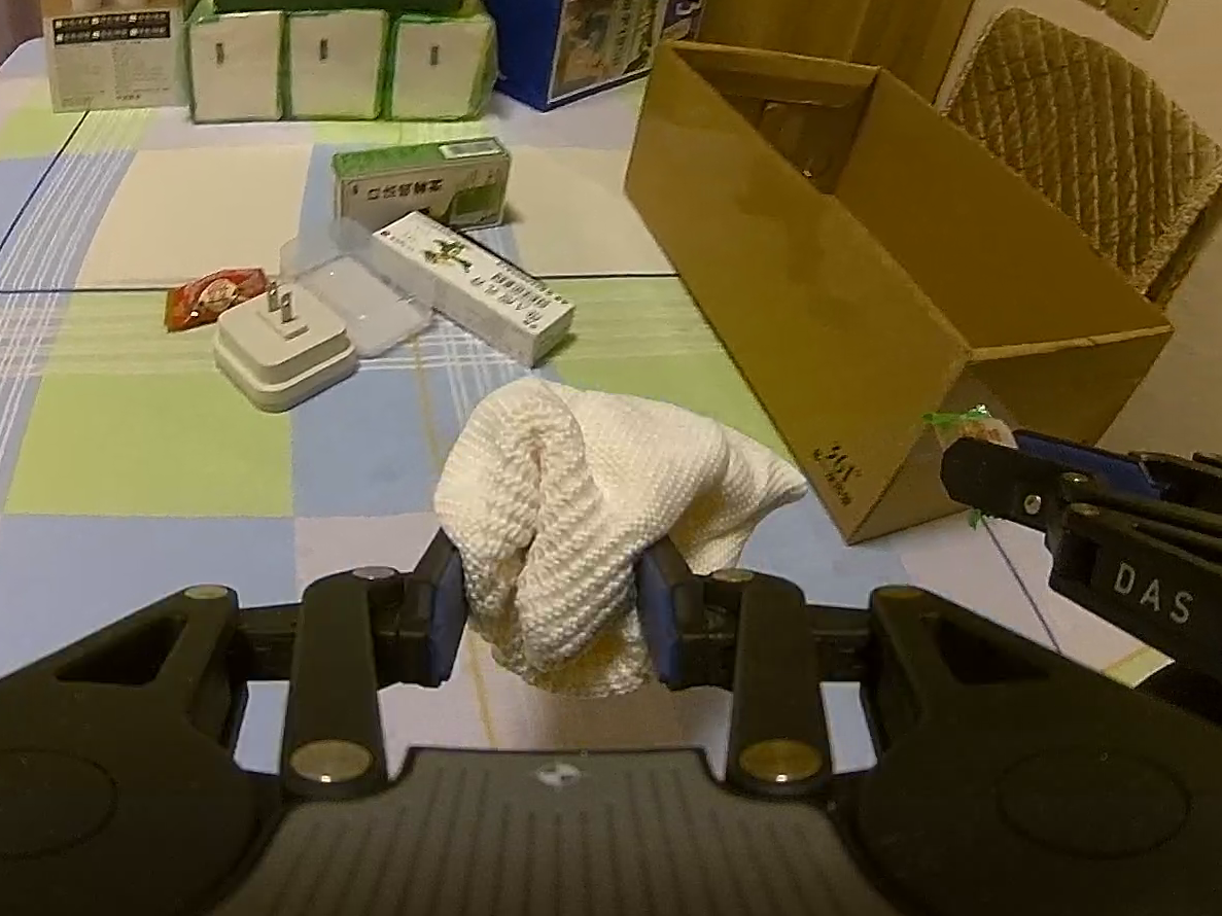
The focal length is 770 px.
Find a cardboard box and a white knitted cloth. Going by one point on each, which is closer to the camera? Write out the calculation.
Cardboard box: pixel (877, 275), depth ≈ 33.2 cm
White knitted cloth: pixel (563, 484), depth ≈ 14.1 cm
Depths: 14.1 < 33.2
Closer: white knitted cloth
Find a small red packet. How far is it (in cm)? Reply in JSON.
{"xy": [197, 303], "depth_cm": 42.0}
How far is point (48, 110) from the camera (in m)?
0.56
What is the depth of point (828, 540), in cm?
37.4
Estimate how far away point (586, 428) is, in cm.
14.9
